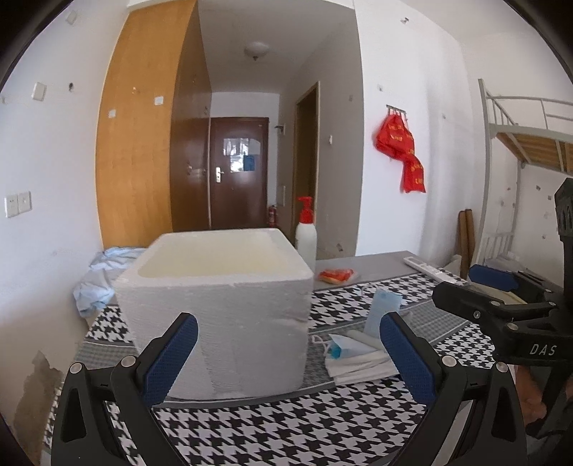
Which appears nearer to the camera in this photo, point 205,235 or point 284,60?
point 205,235

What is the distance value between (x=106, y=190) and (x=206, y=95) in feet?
7.239

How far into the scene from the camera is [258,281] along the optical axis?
0.174 meters

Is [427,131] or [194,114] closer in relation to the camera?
[427,131]

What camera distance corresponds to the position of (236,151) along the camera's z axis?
346.0 centimetres

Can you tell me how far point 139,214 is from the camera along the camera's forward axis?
3.884 feet

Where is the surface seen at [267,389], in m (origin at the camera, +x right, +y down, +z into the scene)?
(-0.024, 0.162, 0.217)

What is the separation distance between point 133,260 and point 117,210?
384mm

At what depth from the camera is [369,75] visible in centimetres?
114.8

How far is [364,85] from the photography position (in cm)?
117.2

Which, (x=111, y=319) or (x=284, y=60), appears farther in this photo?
(x=284, y=60)

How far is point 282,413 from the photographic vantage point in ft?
0.652

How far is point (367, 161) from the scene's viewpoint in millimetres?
1361

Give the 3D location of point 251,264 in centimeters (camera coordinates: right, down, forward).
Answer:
(-5.4, 2.2, 32.1)

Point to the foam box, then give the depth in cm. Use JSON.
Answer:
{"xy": [218, 304], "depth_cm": 16.9}

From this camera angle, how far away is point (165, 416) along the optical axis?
0.169 meters

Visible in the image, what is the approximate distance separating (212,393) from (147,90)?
5.288 ft

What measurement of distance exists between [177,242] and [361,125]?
148.7cm
